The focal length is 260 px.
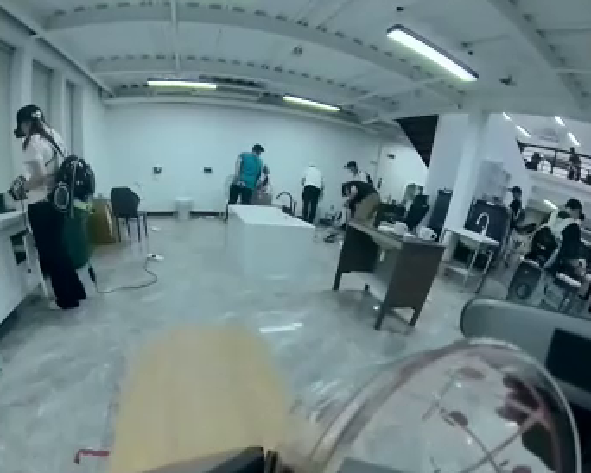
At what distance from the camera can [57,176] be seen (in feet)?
4.631

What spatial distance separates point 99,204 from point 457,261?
5325 millimetres

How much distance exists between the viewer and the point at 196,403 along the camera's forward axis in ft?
1.877

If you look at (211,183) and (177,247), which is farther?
(211,183)

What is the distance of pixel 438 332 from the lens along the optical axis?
2114 mm

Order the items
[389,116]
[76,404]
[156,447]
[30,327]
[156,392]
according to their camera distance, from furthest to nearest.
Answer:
[389,116] → [30,327] → [76,404] → [156,392] → [156,447]

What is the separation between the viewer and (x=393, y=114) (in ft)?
16.513

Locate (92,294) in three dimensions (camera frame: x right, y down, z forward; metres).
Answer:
(-1.798, 0.413, 1.875)

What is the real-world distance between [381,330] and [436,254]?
74.0cm

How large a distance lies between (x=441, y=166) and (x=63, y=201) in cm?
507.9

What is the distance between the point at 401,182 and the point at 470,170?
2.996 m

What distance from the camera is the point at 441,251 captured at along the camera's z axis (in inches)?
77.22

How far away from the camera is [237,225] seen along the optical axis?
9.816ft

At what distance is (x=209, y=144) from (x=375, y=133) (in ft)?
12.428

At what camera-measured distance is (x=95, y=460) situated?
59.1cm

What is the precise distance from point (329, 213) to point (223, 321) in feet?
16.598

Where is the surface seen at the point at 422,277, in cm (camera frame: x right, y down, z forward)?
(100.3, 27.8, 197.9)

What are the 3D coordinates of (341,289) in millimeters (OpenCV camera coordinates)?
(489, 538, 2708)

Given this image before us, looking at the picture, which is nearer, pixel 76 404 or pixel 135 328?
pixel 76 404

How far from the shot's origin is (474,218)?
3.760 m

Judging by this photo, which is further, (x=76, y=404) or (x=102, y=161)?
(x=102, y=161)

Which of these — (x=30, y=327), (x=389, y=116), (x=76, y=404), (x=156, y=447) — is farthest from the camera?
(x=389, y=116)

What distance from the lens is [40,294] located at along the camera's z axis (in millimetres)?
1722
